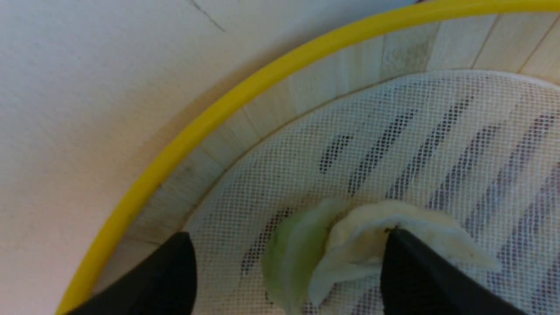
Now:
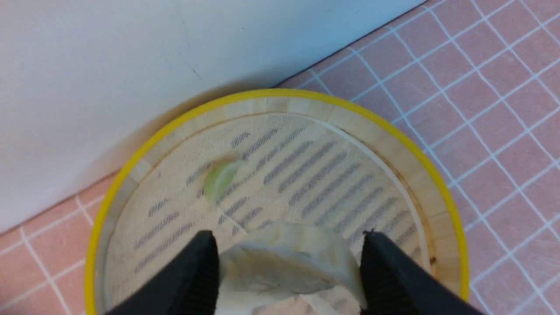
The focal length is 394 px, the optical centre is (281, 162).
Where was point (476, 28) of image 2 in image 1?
out of view
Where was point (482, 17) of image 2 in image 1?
out of view
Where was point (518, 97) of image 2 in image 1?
out of view
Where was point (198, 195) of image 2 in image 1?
[268, 296]
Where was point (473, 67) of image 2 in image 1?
out of view
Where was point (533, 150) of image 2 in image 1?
out of view
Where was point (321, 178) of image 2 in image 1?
[547, 204]
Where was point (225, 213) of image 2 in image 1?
out of view
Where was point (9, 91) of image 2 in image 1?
out of view
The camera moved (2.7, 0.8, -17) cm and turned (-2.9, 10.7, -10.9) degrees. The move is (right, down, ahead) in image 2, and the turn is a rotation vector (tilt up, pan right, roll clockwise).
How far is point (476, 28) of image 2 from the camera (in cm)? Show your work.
In image 1: out of view, so can't triangulate
Estimated depth ≈ 41.4 cm
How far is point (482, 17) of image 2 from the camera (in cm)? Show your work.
In image 1: out of view, so can't triangulate
Estimated depth ≈ 41.9 cm
